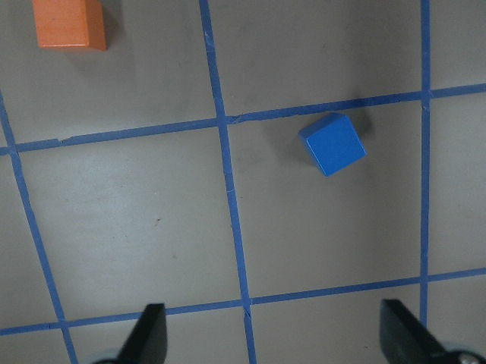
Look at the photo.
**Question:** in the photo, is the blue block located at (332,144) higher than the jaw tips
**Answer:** Yes

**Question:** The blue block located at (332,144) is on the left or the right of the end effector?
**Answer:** Right

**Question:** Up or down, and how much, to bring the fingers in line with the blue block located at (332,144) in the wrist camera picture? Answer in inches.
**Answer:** 2.9 in up

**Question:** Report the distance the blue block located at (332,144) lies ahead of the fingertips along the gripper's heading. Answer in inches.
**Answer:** 8.5 in

